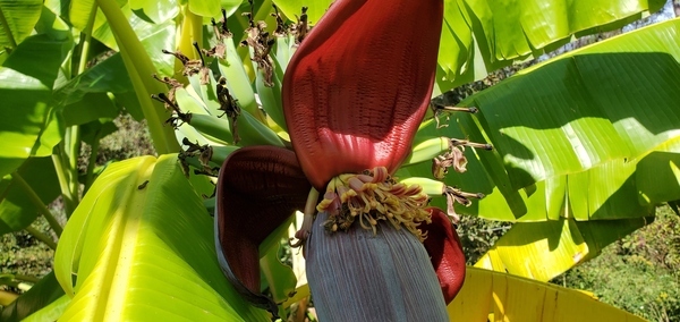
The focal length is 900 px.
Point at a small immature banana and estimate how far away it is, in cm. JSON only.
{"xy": [237, 78], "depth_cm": 98.3}
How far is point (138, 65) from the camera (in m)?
1.159
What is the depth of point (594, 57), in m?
1.301
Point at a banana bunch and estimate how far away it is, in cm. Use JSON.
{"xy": [231, 93], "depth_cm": 98.4}
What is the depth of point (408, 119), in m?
0.909
